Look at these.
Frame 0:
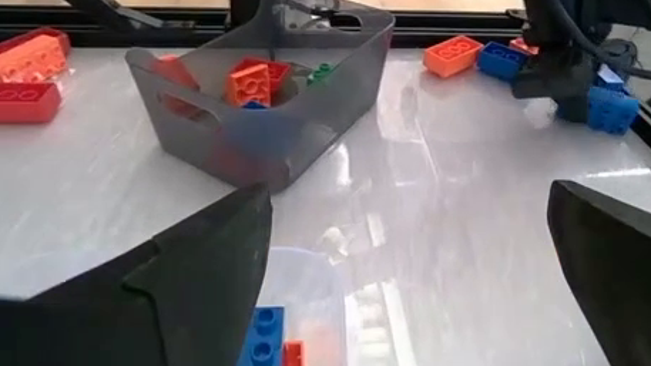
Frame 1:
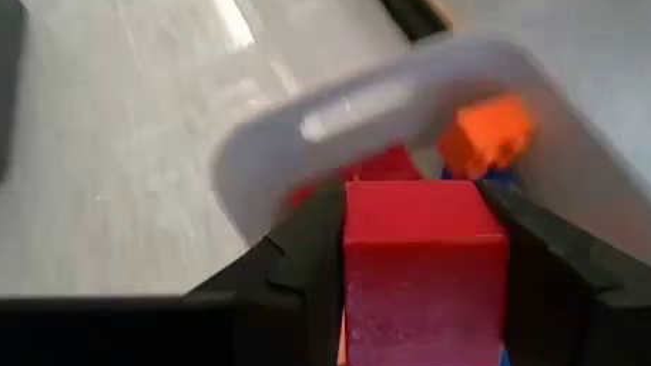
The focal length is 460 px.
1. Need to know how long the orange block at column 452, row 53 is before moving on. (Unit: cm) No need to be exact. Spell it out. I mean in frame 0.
Seven centimetres.
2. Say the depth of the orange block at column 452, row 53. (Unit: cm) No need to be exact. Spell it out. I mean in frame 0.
Fifty centimetres.
